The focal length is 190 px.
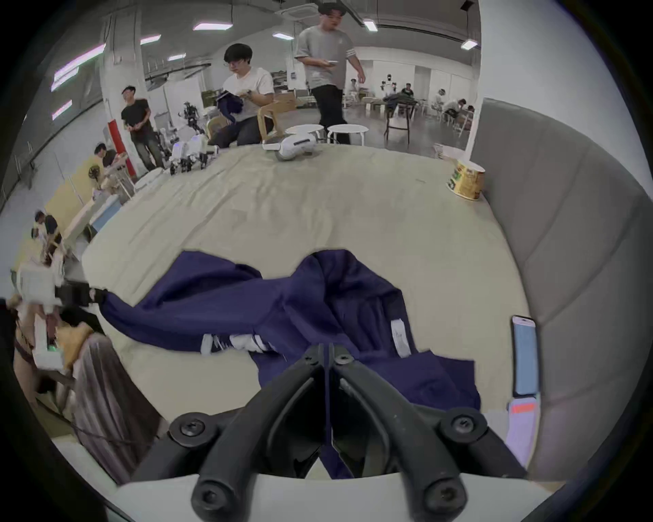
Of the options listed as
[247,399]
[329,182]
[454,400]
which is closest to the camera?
[454,400]

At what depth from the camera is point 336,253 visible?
0.982 ft

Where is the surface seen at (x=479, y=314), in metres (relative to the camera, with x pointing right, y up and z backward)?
(0.279, -0.096, -0.274)

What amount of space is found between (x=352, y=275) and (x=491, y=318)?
0.927 feet

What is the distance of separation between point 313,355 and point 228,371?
24.5cm

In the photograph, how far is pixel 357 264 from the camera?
0.318 metres

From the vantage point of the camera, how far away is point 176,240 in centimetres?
45.0

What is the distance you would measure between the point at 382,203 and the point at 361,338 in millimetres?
365

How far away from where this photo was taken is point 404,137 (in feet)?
7.671

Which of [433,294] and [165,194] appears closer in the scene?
[433,294]

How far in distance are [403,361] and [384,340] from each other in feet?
0.174

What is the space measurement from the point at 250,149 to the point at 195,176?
344 millimetres

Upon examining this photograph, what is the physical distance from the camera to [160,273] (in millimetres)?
376

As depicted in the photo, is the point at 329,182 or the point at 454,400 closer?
the point at 454,400

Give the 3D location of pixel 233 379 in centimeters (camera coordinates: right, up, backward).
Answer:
(-14.2, -17.8, -23.7)

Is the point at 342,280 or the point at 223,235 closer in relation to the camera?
the point at 342,280

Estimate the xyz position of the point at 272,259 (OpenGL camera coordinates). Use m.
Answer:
(-0.108, 0.005, -0.382)

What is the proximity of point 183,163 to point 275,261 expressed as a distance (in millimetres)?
1079

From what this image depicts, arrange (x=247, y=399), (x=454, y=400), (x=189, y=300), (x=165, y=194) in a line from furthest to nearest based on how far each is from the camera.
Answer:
(x=165, y=194)
(x=189, y=300)
(x=247, y=399)
(x=454, y=400)

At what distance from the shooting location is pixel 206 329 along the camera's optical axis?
9.87 inches

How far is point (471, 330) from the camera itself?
0.259 metres

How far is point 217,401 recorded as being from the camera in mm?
211

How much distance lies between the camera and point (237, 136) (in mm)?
1199
